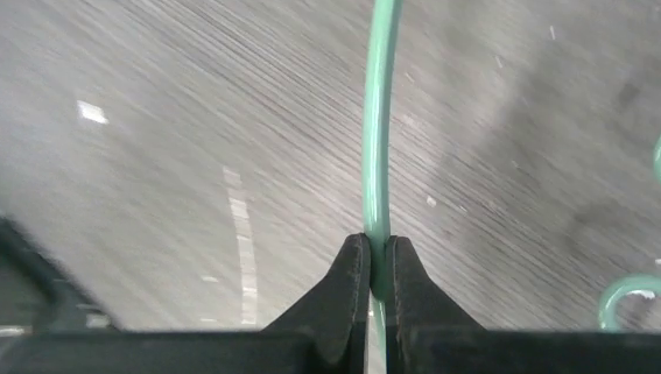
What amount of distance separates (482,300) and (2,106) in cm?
29.9

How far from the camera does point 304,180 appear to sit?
22.9cm

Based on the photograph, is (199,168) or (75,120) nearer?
(199,168)

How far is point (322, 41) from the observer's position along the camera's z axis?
0.21 meters

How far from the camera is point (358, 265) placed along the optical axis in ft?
0.38

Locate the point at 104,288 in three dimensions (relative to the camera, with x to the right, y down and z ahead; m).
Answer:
(-0.128, 0.058, 0.305)

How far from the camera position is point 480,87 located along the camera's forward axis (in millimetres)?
186

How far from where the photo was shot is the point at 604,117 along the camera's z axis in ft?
0.55

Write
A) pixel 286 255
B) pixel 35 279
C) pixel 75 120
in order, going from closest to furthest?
1. pixel 286 255
2. pixel 75 120
3. pixel 35 279

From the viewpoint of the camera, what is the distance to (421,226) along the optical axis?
20.5 cm

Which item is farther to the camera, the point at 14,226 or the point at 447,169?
the point at 14,226

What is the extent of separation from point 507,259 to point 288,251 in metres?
0.10

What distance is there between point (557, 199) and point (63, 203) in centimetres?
27.2

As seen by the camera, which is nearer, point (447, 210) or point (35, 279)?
point (447, 210)

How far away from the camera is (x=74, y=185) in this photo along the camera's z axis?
30.4 cm

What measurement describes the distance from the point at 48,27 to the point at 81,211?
4.05 inches

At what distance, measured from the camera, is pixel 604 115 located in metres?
0.17

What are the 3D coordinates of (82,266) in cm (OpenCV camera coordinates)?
(-14.3, 4.6, 31.1)

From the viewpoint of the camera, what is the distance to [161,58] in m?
0.26

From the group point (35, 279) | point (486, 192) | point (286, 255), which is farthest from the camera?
point (35, 279)

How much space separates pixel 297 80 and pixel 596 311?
15.3 cm

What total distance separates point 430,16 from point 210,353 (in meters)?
0.18

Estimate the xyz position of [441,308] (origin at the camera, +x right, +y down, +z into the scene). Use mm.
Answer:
(20, 21, 87)
